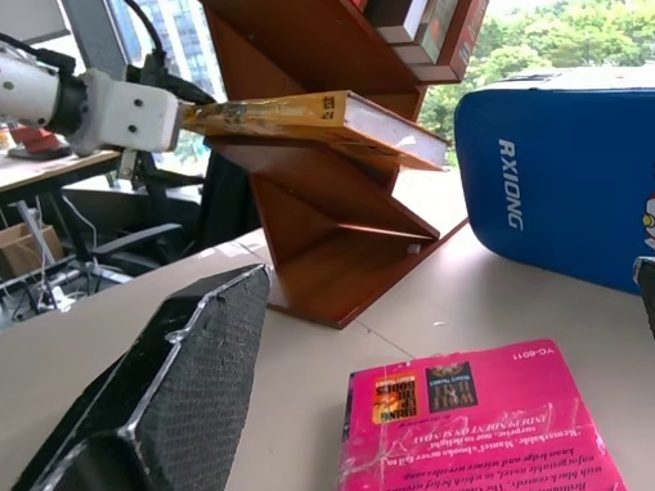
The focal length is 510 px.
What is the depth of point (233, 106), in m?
0.43
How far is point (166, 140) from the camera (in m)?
0.42
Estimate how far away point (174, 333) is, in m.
0.07
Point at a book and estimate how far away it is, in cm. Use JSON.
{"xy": [481, 440], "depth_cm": 29.0}
